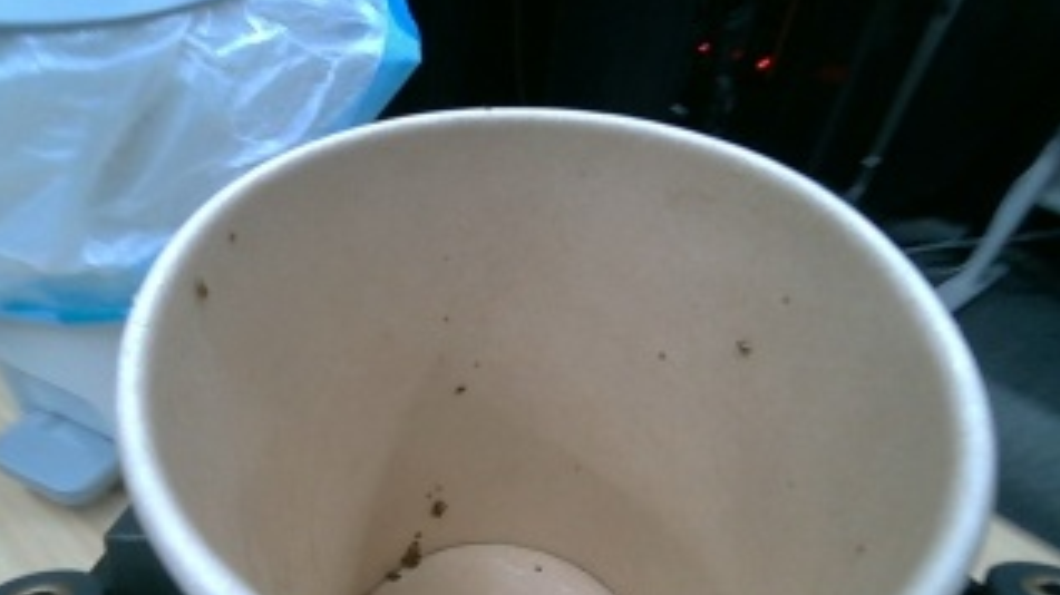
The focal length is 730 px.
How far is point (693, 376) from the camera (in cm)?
10.7
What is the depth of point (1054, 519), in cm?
123.8
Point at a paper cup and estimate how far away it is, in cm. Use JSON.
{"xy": [553, 446], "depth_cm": 14.5}
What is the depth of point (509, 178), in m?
0.103
